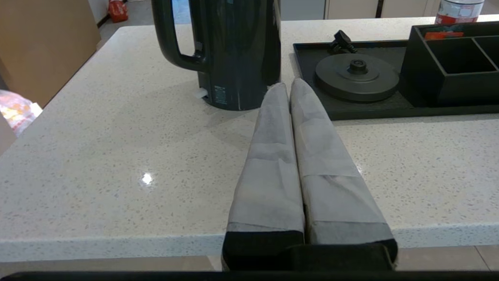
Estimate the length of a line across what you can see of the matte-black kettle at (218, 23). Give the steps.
Real size ~ 17.2 cm
Endpoints: (155, 24), (280, 23)
Size in pixels = sqrt((280 - 155)**2 + (24 - 23)**2) = 125 px
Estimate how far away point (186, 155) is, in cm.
41.4
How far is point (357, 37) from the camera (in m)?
0.701
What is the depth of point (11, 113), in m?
1.634
